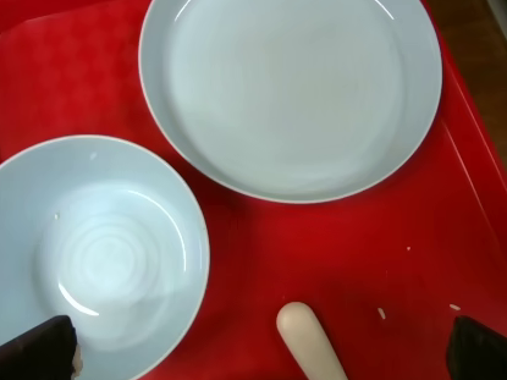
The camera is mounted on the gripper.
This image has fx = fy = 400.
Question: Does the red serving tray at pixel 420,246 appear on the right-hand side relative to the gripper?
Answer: yep

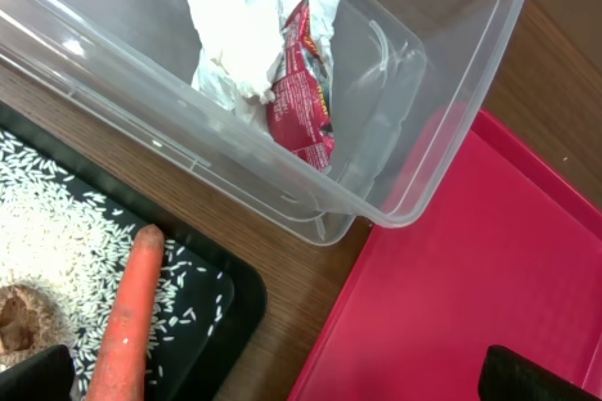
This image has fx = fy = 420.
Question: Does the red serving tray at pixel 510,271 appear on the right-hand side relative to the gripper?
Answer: yep

